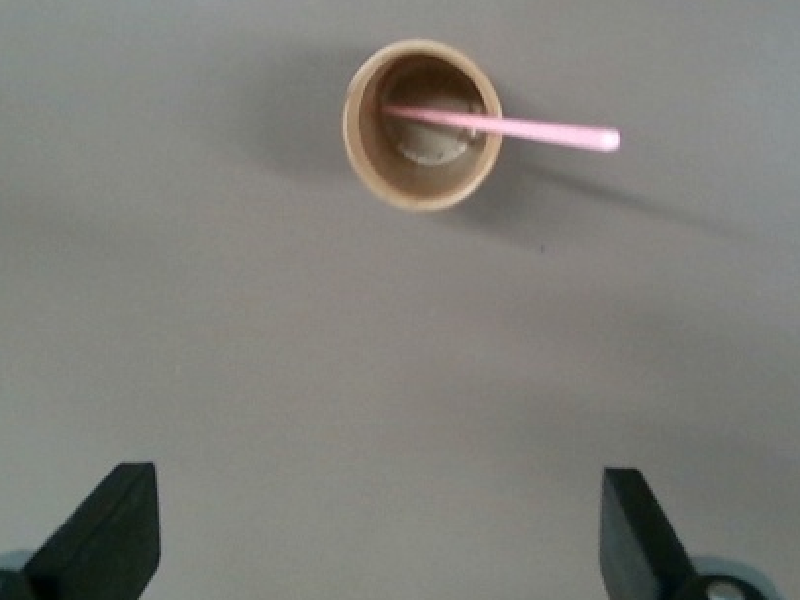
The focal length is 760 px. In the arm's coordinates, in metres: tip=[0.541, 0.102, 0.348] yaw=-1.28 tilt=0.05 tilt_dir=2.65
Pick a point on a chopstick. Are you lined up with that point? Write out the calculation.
Chopstick: pixel (514, 130)
Going straight down, the gripper lands at: (436, 217)
Error right in the image ≈ 0.042 m
Error up in the image ≈ 0.066 m
Image right, in the arm's axes = (cos(yaw), sin(yaw)) = (cos(-1.28), sin(-1.28)) = (0.287, -0.958)
Image up, in the arm's axes = (-sin(yaw), cos(yaw)) = (0.958, 0.287)
Move = error right * image right + error up * image up = 0.042 * (0.287, -0.958) + 0.066 * (0.958, 0.287) = (0.075, -0.021) m
Target = tip + move = (0.541, 0.102) + (0.075, -0.021) = (0.616, 0.081) m
Length of the move = sqrt(0.075^2 + (-0.021)^2) = 0.078 m
Lined up (within 0.02 m)? 0.078 >= 0.02, so no
